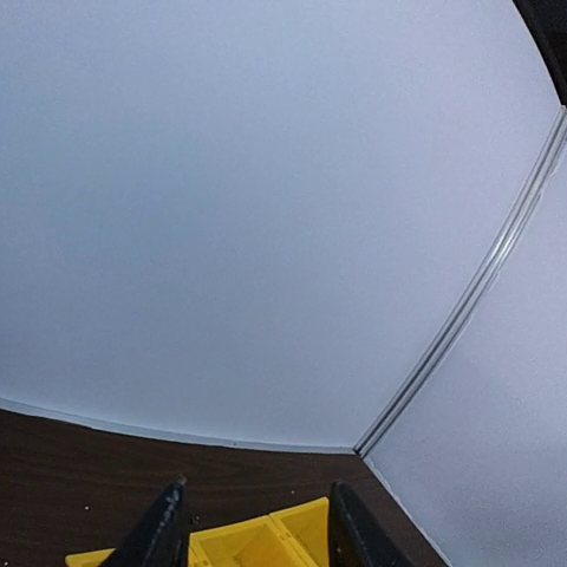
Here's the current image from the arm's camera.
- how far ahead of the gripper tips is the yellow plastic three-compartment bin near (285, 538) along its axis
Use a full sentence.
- The forward offset of the yellow plastic three-compartment bin near (285, 538) from the gripper's fingertips along the gripper's axis is 17.7 centimeters.
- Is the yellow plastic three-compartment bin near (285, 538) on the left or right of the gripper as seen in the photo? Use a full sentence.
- The lateral correction needed for the yellow plastic three-compartment bin near (285, 538) is to the right.
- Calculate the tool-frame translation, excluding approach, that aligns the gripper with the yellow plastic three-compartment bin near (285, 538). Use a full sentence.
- To line the gripper up with the yellow plastic three-compartment bin near (285, 538) in its own frame, it should move 3.1 centimeters right and 31.6 centimeters down.
